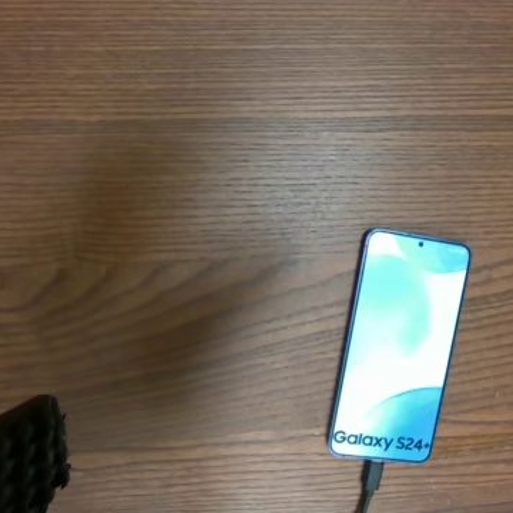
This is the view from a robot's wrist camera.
whats the distance gripper tips -> the phone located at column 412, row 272
Use meters. A rough figure will do.
That's about 0.23 m.
